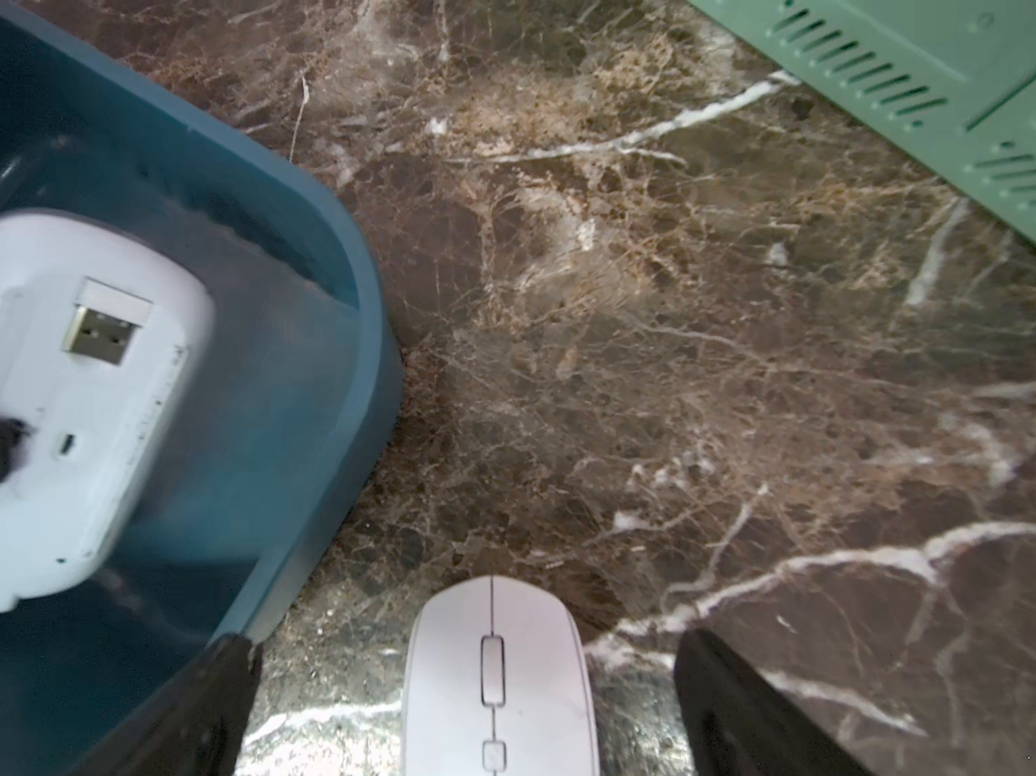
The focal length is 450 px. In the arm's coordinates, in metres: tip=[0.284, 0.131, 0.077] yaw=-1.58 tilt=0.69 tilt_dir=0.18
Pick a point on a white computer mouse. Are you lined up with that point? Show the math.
White computer mouse: at (497, 705)
Spot straight below the gripper: (484, 611)
Error right in the picture ≈ 0.003 m
Error up in the picture ≈ -0.022 m
Picture right, in the arm's axes = (cos(yaw), sin(yaw)) = (cos(-1.58), sin(-1.58)) = (-0.009, -1.000)
Picture up, in the arm's axes = (-sin(yaw), cos(yaw)) = (1.000, -0.009)
Move = error right × picture right + error up × picture up = 0.003 × (-0.009, -1.000) + (-0.022) × (1.000, -0.009) = (-0.022, -0.003) m
New position = tip + move = (0.284, 0.131) + (-0.022, -0.003) = (0.262, 0.128) m
Length of the move = √((-0.022)² + (-0.003)²) = 0.022 m
Lined up (within 0.02 m)? 0.022 ≥ 0.02, so no
